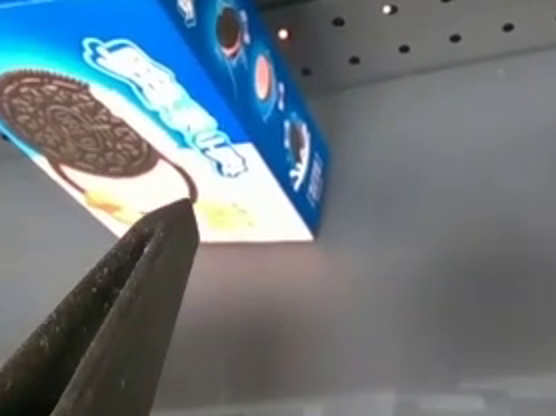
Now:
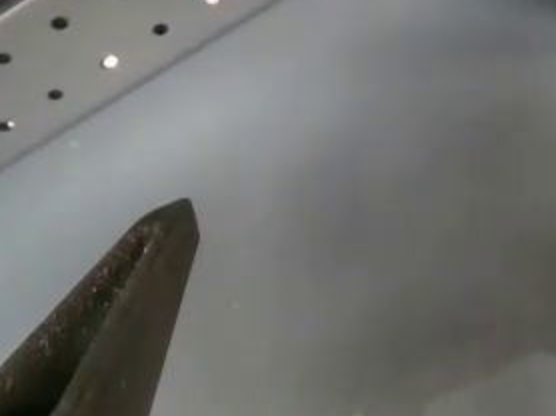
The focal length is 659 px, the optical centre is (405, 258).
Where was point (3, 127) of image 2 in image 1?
[455, 38]
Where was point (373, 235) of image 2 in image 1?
out of view
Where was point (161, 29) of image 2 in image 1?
out of view
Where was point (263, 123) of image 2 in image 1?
out of view
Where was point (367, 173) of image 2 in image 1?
out of view
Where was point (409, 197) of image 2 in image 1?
out of view
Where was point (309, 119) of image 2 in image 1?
out of view
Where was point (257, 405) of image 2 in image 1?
out of view
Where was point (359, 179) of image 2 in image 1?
out of view
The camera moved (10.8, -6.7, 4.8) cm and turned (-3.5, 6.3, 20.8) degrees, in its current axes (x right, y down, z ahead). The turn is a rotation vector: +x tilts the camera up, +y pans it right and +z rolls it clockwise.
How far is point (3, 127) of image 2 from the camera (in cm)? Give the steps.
Same point in image 1: (455, 38)
Lens distortion: too large to triangulate
Depth by eye ≈ 25.8 cm
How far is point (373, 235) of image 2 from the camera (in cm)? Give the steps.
Same point in image 1: out of view, so can't triangulate
Depth by eye ≈ 21.3 cm
